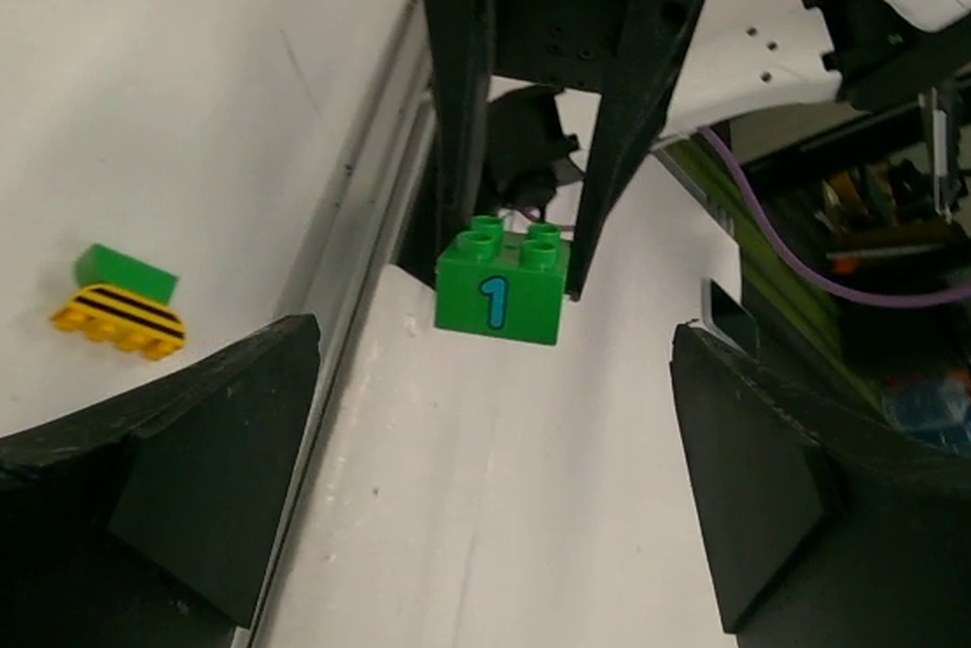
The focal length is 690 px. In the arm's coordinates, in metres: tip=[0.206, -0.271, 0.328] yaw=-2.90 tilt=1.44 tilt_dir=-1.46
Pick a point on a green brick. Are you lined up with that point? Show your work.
Green brick: pixel (501, 279)
Going straight down, the gripper lands at: (61, 502)
Error right in the picture ≈ 0.010 m
Error up in the picture ≈ 0.020 m
Picture right, in the arm's axes = (cos(yaw), sin(yaw)) = (cos(-2.90), sin(-2.90)) = (-0.971, -0.239)
Picture up, in the arm's axes = (-sin(yaw), cos(yaw)) = (0.239, -0.971)
Move = error right × picture right + error up × picture up = 0.010 × (-0.971, -0.239) + 0.020 × (0.239, -0.971) = (-0.005, -0.022) m
Goal = tip + move = (0.206, -0.271) + (-0.005, -0.022) = (0.201, -0.293) m
Length of the move = √((-0.005)² + (-0.022)²) = 0.023 m
Lined up (within 0.02 m)? 0.023 ≥ 0.02, so no
